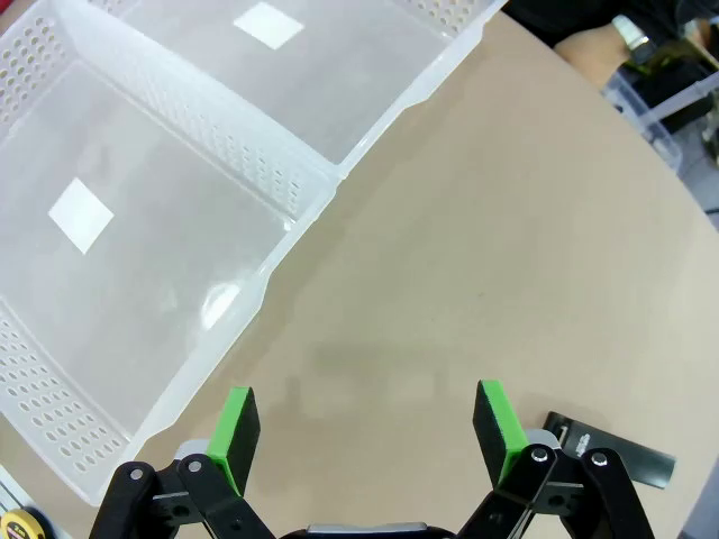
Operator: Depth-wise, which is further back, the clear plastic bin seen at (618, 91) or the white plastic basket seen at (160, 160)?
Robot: The clear plastic bin.
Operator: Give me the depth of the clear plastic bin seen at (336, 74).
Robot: Approximately 28.5 cm.
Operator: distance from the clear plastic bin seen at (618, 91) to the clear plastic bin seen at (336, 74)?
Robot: Approximately 170.2 cm.
